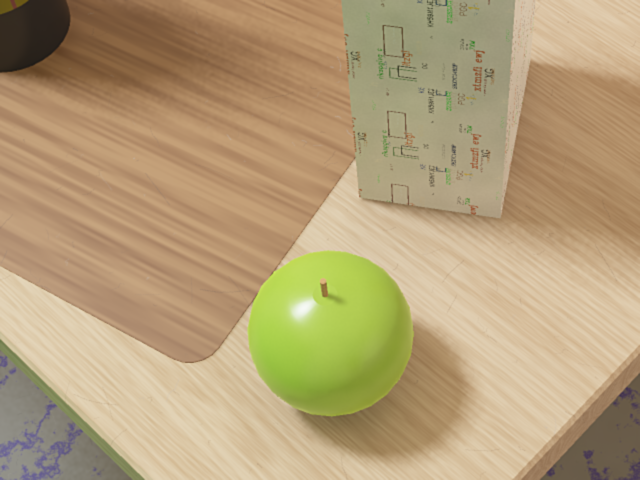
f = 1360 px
Input: How far away from the viewer does pixel (398,111) sit? Tell me briefly.
Output: Roughly 54.5 cm from the viewpoint.
Input: Looking at this photo, what's the depth of pixel (189,379)? Tell me briefly.
Output: Around 56.5 cm.
Input: Can you tell how far pixel (592,61) is from the camera? Tell me briefly.
Output: 63.8 cm.
Input: Between pixel (498,40) and pixel (322,238), which is nearer the lens? Tell me briefly.
Output: Should be pixel (498,40).
Input: What distance separates pixel (469,146) from pixel (592,61)? Tell me briefly.
Output: About 11.7 cm apart.
Input: What is the distance between the camera and pixel (469,146)? Tell me briefly.
Output: Somewhere near 55.4 cm.
